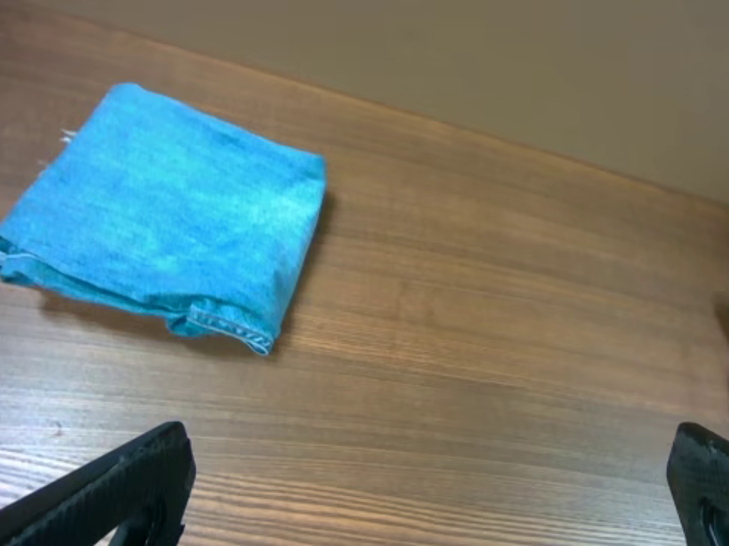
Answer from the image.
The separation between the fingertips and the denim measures 42.5 centimeters.
